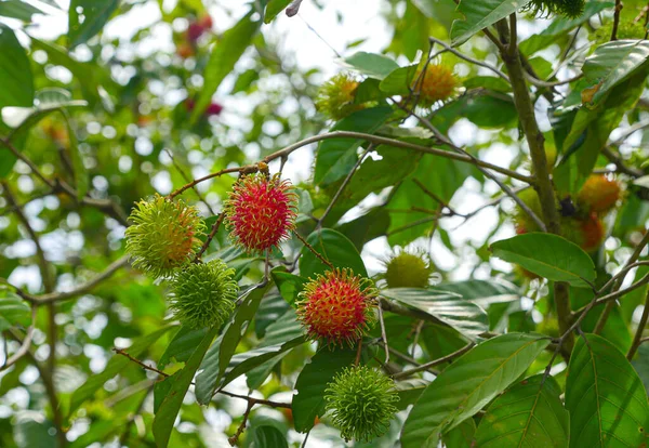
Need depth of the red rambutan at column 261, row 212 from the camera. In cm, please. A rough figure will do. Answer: 66 cm
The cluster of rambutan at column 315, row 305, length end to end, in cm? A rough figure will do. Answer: 20 cm
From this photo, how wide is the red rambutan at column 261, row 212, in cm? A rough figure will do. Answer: 5 cm
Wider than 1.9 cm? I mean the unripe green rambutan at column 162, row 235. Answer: yes
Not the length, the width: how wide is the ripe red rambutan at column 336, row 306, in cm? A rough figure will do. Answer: 5 cm
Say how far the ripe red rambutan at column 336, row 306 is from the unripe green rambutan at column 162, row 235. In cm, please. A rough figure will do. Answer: 12 cm
